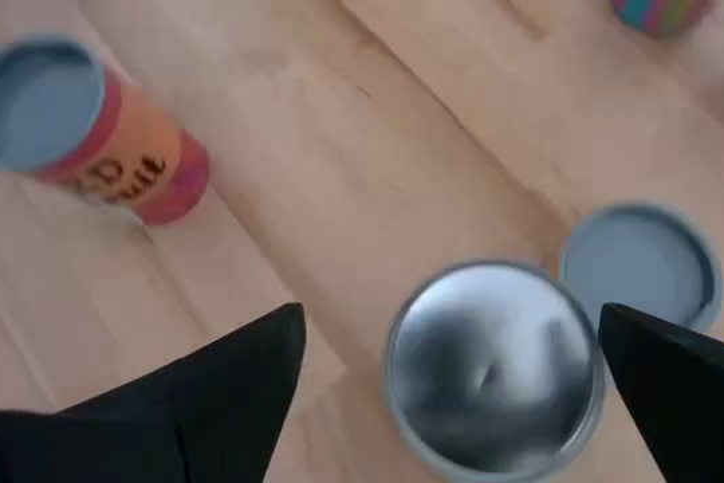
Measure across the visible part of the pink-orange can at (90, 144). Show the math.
Real size: about 5.9 cm
Endpoints: (74, 192), (116, 70)
Apparent size = sqrt((116 - 74)^2 + (192 - 70)^2) = 129 px
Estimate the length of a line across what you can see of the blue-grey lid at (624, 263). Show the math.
Real size: about 6.4 cm
Endpoints: (560, 258), (721, 272)
Apparent size = sqrt((721 - 560)^2 + (272 - 258)^2) = 162 px
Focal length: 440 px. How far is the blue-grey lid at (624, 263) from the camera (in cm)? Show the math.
Distance from the camera = focal length * real size / apparent size = 440 * 6.4 / 162 = 17.4 cm
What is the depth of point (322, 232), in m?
0.25
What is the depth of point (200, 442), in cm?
6.3
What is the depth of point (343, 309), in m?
0.24
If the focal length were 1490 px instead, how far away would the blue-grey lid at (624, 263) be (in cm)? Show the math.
Distance from the camera = focal length * real size / apparent size = 1490 * 6.4 / 162 = 58.9 cm
